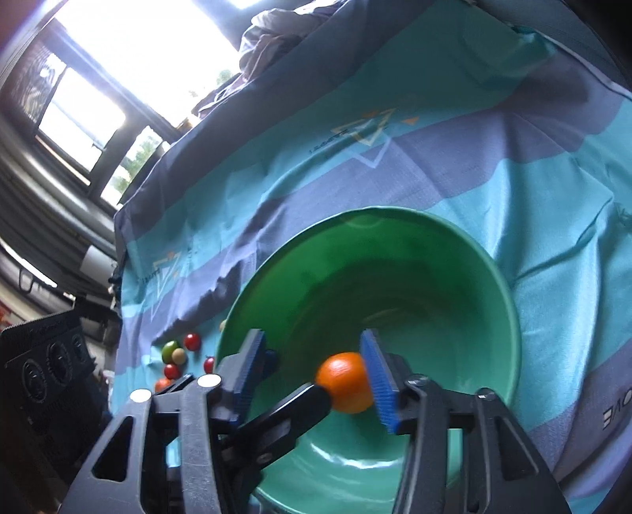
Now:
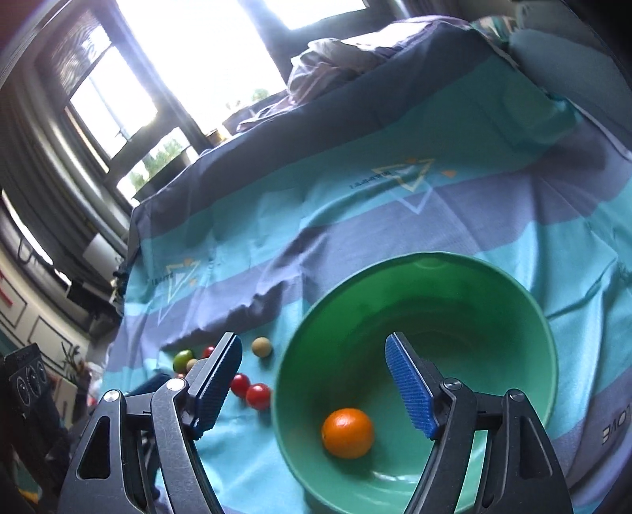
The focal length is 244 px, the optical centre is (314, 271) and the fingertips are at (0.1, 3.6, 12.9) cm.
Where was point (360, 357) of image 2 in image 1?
[310, 330]
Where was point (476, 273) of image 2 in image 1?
[420, 228]
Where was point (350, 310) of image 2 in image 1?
[292, 281]
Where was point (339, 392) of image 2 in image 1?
[290, 369]
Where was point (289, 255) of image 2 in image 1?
[250, 233]
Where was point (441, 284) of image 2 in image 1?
[385, 244]
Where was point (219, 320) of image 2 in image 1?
[193, 308]
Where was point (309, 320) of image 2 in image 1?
[246, 298]
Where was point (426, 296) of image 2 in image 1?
[373, 257]
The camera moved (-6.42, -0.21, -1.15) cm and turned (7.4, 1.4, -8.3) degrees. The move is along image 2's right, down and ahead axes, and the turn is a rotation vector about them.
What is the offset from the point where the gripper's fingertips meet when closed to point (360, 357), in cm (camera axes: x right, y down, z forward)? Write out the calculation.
Match in image 1: (310, 330)
Lens distortion: small
Corrected for the turn = (310, 330) rotated by (-7.4, -1.4, 8.3) degrees = (293, 363)
Shift in x = 293 - 360 = -67 px
Pixels from centre = 293 - 314 = -21 px
Depth = (focal length · move right - pixels from centre · move ahead) / shift = (244 · (-6.42) - (-21) · (-1.15)) / (-67) = (-1566.48 - 24.15) / (-67) = -1590.63 / (-67) = 23.7 cm
Right of the camera ≈ 4.6 cm
Down from the camera ≈ 8.8 cm
From the fingertips = (right, down, depth) - fingertips = (4.6, 8.8, 23.7) - (0.1, 3.6, 12.9) = (4.5, 5.2, 10.8) cm
Between the fingers? no
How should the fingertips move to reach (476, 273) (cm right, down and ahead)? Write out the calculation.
Match in image 1: (420, 228)
Lens distortion: too large to triangulate
Depth by eye ≈ 16.7 cm
Right of the camera ≈ 13.1 cm
Down from the camera ≈ 0.2 cm
From the fingertips = (right, down, depth) - fingertips = (13.1, 0.2, 16.7) - (0.1, 3.6, 12.9) = (13.0, -3.4, 3.8) cm
Between the fingers? no
